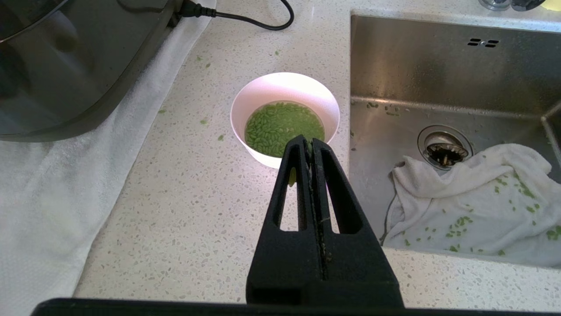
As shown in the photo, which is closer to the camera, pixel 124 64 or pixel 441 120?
pixel 124 64

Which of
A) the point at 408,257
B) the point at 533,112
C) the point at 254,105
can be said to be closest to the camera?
the point at 408,257

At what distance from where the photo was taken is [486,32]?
51.4cm

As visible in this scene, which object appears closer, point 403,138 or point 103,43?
point 103,43

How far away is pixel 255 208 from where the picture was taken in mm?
318

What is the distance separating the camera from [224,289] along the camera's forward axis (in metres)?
0.271

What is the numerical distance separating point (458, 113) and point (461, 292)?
528 millimetres

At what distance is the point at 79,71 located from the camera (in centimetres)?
27.1

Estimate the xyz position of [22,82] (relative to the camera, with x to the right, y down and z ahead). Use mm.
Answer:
(-212, -62, 231)

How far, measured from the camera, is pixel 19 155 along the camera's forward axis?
13.34 inches

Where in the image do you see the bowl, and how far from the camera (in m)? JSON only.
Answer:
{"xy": [284, 87], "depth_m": 0.361}

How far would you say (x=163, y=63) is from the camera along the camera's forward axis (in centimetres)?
42.2

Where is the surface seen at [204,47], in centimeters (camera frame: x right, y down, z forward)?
(-12.3, -18.0, 45.8)

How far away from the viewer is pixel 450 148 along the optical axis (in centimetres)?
60.9

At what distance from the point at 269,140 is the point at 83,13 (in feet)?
0.715

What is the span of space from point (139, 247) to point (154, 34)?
10.95 inches

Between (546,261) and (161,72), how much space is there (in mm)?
671

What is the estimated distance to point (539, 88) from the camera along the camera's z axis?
594mm
